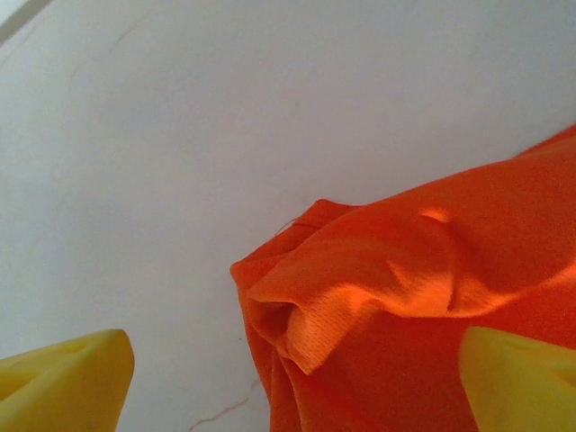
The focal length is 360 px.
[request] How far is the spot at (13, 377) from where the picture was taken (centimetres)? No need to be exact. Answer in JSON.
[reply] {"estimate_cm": 7}
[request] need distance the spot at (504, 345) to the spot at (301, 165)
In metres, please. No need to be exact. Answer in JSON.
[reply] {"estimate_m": 0.11}
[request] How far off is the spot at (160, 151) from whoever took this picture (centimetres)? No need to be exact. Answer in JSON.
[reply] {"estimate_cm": 19}
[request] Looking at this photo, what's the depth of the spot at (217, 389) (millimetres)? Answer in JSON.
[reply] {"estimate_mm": 159}
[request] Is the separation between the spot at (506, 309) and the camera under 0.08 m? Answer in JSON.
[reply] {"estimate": false}
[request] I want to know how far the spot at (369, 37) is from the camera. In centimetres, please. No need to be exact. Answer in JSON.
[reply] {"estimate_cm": 17}
